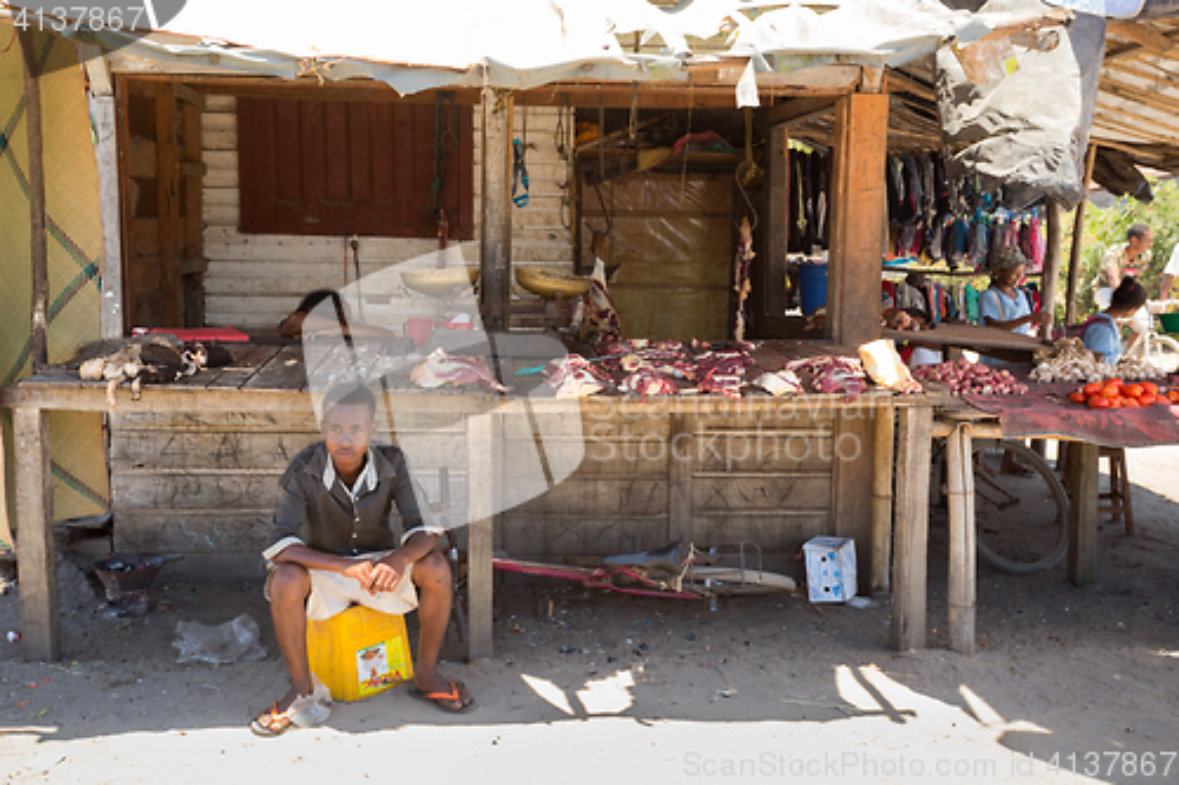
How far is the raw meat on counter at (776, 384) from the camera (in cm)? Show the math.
Endpoints: (754, 384), (800, 379)
True size ≈ 23.1 cm
Size in pixels = sqrt((800 - 754)^2 + (384 - 379)^2) = 46 px
Focal length ≈ 920 px
Depth = focal length * true size / size in pixels = 920 * 23.1 / 46 = 462.0 cm
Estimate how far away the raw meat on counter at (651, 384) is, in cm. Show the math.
Endpoints: (618, 387), (676, 384)
True size ≈ 29.0 cm
Size in pixels = sqrt((676 - 618)^2 + (387 - 384)^2) = 58 px
Depth = focal length * true size / size in pixels = 920 * 29.0 / 58 = 460.0 cm
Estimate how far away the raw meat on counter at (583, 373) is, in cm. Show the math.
Endpoints: (546, 381), (612, 381)
True size ≈ 33.2 cm
Size in pixels = 612 - 546 = 66 px
Depth = focal length * true size / size in pixels = 920 * 33.2 / 66 = 462.8 cm
